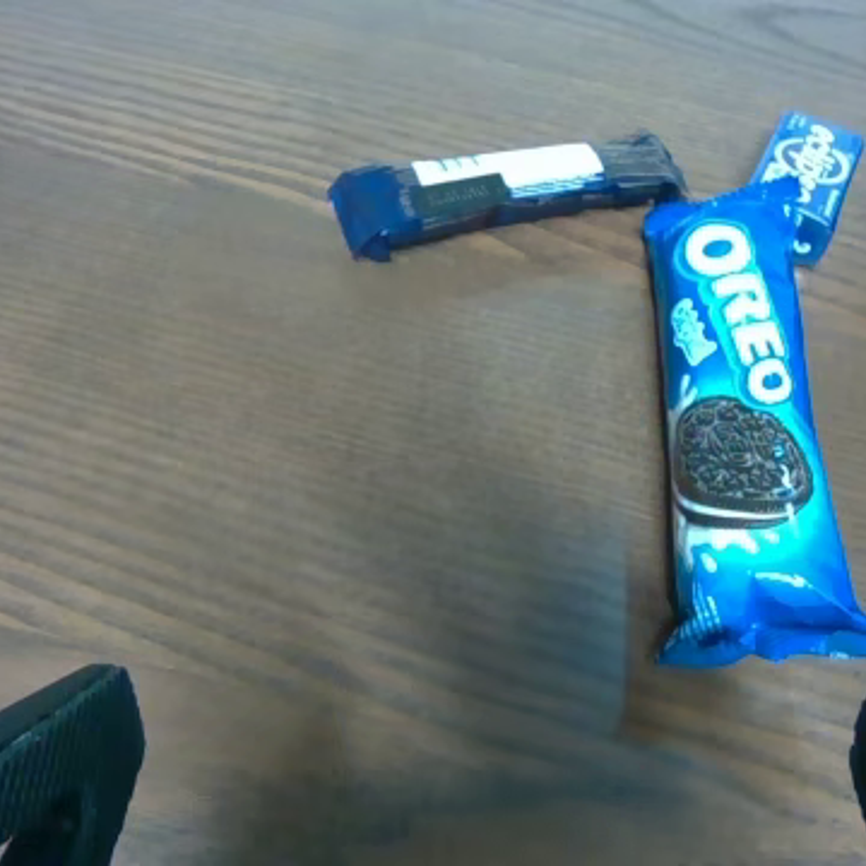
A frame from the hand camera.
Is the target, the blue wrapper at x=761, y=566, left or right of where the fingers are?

Right.

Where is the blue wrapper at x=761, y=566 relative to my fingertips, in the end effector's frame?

6.7 centimeters right, 4.1 centimeters down, 8.7 centimeters forward.

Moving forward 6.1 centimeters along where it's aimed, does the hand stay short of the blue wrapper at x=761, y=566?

Yes.

